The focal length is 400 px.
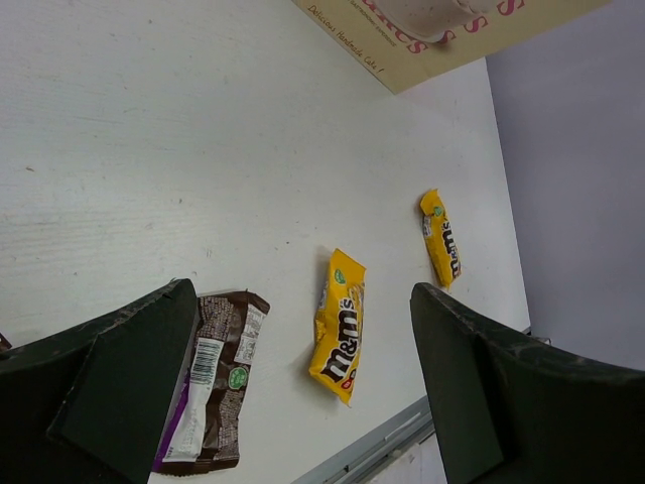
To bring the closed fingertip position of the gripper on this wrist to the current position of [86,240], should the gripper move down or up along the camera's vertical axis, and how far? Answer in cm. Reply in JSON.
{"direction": "up", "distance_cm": 2.0}

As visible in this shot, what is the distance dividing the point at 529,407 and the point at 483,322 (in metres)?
0.035

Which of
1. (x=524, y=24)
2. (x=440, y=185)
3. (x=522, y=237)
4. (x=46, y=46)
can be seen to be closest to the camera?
(x=46, y=46)

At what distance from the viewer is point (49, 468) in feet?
0.242

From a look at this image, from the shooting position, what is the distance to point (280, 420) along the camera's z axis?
334mm

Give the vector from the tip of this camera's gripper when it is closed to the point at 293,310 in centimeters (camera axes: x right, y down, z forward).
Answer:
(-1.4, 4.1, 21.0)

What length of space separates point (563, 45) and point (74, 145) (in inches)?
32.60

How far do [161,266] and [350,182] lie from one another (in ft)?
0.754

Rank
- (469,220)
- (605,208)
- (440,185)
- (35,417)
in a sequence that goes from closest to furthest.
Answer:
1. (35,417)
2. (440,185)
3. (469,220)
4. (605,208)

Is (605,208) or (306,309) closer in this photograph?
(306,309)

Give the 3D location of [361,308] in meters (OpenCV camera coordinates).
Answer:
(0.046, 0.061, 0.390)

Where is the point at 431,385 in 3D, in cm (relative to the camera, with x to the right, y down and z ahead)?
(3.7, 4.4, 12.4)

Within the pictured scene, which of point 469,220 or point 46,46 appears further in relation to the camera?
point 469,220

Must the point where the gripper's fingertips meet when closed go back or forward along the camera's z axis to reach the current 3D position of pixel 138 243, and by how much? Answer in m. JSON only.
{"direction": "forward", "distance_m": 0.123}

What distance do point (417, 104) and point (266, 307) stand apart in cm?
39.2

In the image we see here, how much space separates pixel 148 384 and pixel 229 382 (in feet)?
0.614

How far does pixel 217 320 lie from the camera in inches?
11.13

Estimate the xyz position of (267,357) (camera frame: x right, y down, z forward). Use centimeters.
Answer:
(-4.0, 9.4, 33.3)

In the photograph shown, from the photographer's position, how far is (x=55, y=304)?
235mm

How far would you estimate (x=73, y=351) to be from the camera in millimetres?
79

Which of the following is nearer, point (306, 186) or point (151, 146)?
point (151, 146)

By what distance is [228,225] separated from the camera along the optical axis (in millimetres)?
324

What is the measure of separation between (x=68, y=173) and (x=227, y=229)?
0.117 metres

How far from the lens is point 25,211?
0.230 metres

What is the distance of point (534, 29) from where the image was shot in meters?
0.346

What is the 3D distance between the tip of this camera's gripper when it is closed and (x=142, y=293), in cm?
16.6

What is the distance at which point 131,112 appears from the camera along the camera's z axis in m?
0.280
